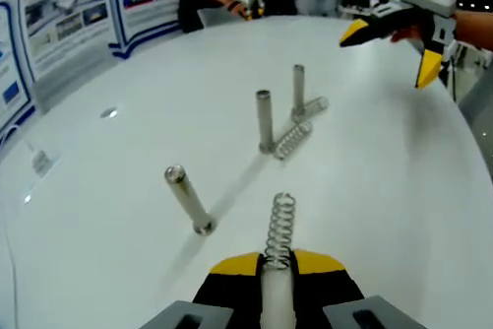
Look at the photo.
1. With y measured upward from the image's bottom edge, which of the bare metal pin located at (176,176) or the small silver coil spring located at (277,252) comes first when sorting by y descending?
The bare metal pin.
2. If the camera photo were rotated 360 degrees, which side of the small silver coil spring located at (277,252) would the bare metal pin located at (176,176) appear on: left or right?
Left.
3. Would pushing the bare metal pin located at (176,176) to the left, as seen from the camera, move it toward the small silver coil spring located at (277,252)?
No.
